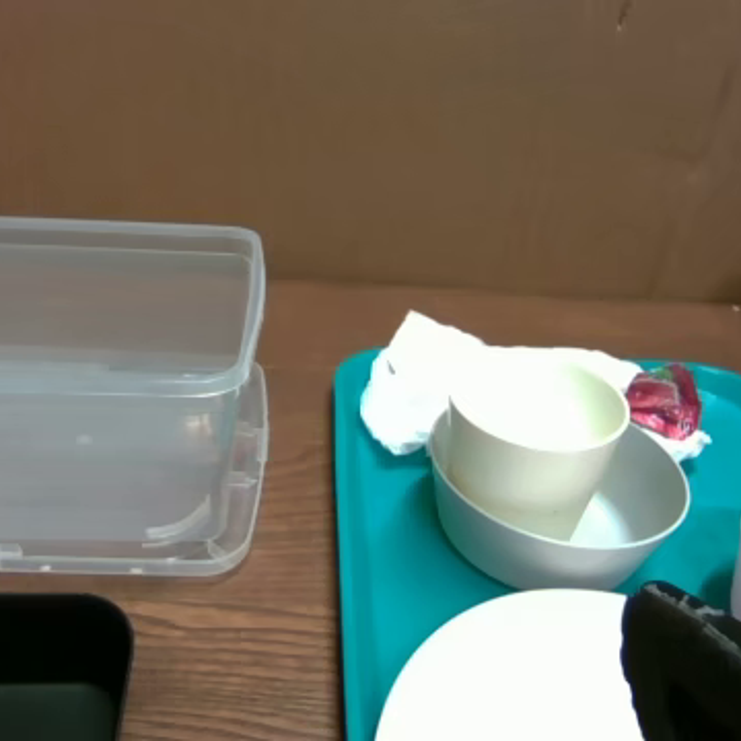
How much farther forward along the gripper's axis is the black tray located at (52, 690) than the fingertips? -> 4.0 inches
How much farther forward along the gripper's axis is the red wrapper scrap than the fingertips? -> 11.3 inches
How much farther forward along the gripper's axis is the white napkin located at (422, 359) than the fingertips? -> 13.0 inches
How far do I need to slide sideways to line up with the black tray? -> 3.8 inches left
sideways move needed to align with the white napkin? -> 2.9 inches right
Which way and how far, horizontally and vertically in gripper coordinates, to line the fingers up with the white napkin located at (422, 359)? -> 2.9 inches right, 4.5 inches down
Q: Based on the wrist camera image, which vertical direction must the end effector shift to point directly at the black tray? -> Down
